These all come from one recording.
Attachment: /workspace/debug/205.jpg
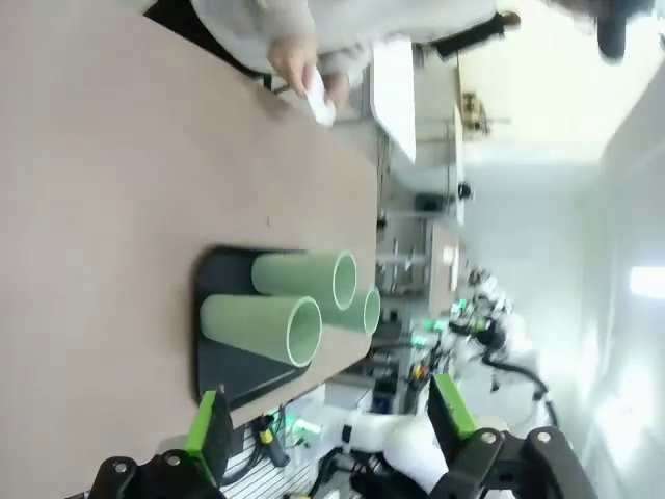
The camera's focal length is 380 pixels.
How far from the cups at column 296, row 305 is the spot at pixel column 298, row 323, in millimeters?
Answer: 76 millimeters
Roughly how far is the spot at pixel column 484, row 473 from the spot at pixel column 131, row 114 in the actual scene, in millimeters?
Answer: 478 millimeters
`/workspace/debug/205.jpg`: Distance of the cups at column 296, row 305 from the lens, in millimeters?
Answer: 447 millimeters
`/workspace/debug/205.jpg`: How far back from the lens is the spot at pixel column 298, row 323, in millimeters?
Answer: 515 millimeters
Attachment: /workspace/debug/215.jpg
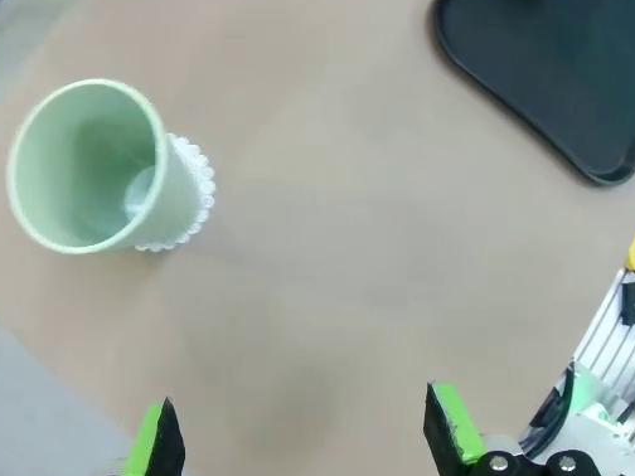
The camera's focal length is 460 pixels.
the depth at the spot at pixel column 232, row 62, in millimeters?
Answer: 368 millimeters
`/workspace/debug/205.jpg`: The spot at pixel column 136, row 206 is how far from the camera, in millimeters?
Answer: 415 millimeters
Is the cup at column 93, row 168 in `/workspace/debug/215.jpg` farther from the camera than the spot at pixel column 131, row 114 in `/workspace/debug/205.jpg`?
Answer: No
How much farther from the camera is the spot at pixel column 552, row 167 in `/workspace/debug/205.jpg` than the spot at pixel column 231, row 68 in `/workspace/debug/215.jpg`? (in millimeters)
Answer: 3163 millimeters
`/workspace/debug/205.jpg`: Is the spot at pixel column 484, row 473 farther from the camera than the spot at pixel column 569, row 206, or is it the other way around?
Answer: The spot at pixel column 569, row 206
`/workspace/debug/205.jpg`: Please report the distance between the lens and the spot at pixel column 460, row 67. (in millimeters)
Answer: 4387 millimeters
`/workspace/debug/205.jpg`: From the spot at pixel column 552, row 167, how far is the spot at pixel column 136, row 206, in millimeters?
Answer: 4176 millimeters
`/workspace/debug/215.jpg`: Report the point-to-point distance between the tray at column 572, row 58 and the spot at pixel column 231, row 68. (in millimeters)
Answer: 336 millimeters
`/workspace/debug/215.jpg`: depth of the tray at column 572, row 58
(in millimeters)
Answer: 392 millimeters
